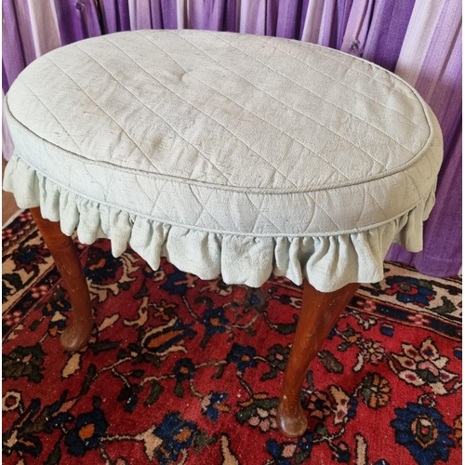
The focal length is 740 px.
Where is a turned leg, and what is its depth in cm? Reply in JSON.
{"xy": [306, 350], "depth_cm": 110.1}
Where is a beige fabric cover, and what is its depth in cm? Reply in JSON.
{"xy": [227, 152], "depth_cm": 96.6}
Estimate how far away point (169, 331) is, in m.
1.417
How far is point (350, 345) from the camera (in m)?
1.407
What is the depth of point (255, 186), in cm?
92.9
